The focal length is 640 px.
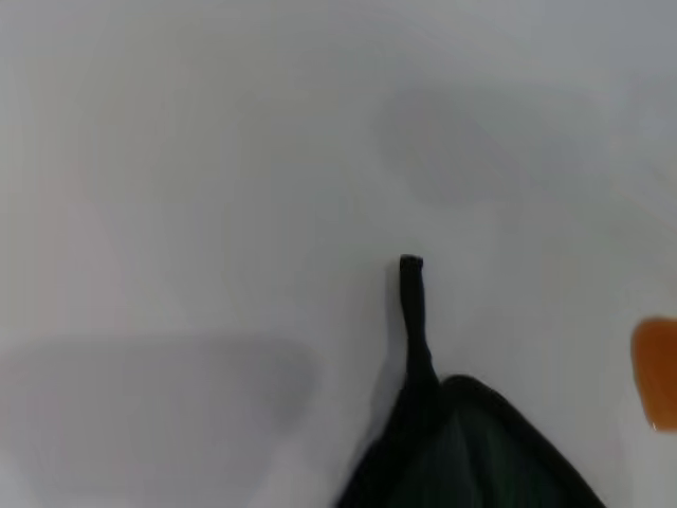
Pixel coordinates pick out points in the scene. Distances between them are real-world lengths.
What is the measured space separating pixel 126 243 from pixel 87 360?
4.5 centimetres

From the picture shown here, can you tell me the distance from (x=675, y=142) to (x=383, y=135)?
141mm

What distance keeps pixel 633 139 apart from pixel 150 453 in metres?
0.25

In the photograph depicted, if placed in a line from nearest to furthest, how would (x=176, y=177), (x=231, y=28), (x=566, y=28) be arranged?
1. (x=176, y=177)
2. (x=231, y=28)
3. (x=566, y=28)

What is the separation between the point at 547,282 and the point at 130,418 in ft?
0.55

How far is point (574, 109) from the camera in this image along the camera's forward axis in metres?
0.30

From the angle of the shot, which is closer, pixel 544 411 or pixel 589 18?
pixel 544 411

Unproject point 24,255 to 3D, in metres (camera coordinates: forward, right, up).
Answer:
(0.231, -0.109, 0.000)

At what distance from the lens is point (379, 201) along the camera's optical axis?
0.26m

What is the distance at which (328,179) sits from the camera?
10.41 inches

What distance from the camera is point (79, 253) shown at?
0.769ft

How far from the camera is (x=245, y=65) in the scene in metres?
0.28

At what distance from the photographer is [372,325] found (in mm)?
242

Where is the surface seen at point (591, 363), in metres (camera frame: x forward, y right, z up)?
(0.250, 0.100, -0.041)

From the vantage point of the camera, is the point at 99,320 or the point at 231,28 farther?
the point at 231,28

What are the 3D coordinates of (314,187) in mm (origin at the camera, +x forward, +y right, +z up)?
(262, -7, 28)

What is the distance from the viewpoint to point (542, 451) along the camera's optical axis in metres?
0.22

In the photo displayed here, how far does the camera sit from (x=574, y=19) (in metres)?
0.33

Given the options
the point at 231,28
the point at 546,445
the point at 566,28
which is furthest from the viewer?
the point at 566,28

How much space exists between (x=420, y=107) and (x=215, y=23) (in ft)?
0.32

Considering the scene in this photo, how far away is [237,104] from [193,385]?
0.12 metres

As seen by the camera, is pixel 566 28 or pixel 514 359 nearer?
pixel 514 359

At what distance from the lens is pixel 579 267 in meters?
0.27
